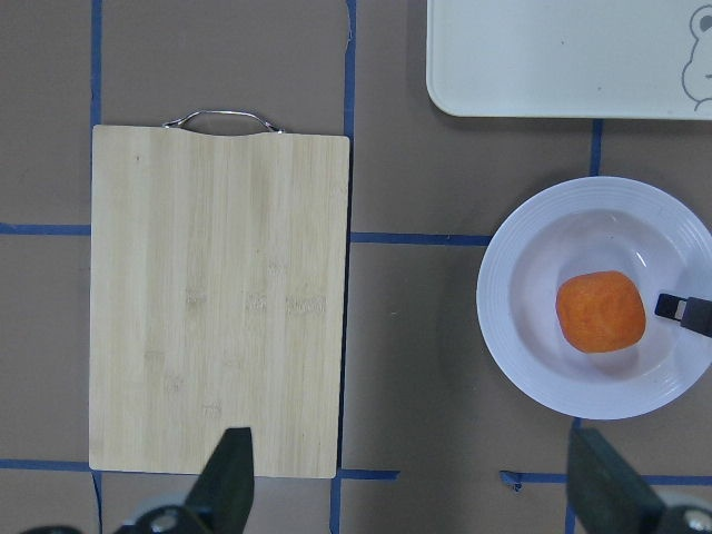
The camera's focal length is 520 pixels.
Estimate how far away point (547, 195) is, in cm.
47.7
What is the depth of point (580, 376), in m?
0.502
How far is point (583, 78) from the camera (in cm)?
49.5
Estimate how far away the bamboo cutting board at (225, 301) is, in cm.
50.1
